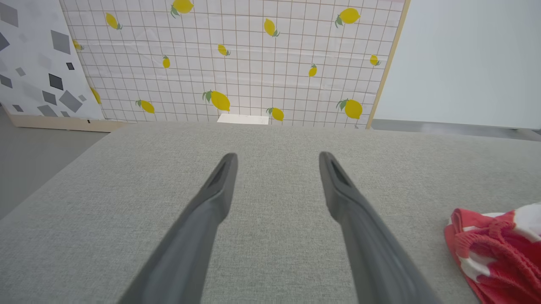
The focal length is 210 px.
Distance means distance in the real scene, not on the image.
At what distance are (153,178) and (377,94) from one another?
87.0cm

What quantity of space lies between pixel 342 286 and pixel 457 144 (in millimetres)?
389

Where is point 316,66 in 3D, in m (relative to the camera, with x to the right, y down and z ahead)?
(0.181, -0.301, 0.802)

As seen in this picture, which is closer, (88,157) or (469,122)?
(88,157)

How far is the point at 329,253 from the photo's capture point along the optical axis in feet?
0.633

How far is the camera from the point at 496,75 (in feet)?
3.117

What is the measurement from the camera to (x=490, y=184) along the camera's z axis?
0.280 m

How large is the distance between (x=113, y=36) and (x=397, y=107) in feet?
4.320

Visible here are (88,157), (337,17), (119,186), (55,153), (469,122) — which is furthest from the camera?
(469,122)

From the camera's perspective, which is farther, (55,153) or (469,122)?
(469,122)

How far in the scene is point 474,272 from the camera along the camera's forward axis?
16.7 centimetres

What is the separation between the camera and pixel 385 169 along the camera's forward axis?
29.8 cm

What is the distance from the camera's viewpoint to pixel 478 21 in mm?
830

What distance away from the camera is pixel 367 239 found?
6.5 centimetres

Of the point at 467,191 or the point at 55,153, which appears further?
the point at 55,153

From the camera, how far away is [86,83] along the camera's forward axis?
869 millimetres

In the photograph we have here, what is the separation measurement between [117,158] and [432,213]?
43.7 cm

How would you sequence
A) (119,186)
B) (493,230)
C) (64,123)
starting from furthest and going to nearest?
1. (64,123)
2. (119,186)
3. (493,230)

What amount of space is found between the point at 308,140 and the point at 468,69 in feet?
3.631

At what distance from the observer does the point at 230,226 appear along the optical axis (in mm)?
213

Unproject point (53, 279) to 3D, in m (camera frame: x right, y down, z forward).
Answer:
(-0.189, 0.119, 0.165)

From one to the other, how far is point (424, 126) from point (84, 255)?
140.0cm

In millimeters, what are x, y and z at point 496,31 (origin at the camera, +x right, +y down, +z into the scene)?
(1000, -496, 844)
